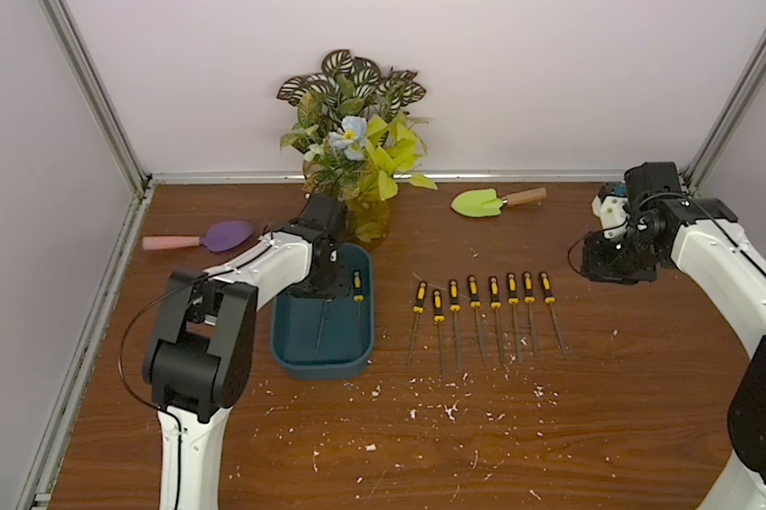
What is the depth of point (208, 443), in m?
0.611
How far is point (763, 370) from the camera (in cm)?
49.0
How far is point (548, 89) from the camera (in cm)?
110.4
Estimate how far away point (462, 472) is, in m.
0.856
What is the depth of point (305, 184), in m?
0.988
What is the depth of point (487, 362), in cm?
96.9
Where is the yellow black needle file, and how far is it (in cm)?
(423, 286), 105.1 cm
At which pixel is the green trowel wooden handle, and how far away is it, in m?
(484, 202), 1.190 m
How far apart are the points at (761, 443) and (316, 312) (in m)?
0.684
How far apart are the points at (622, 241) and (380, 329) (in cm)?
42.2
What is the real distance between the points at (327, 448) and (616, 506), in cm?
42.3
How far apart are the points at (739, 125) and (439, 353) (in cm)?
73.6
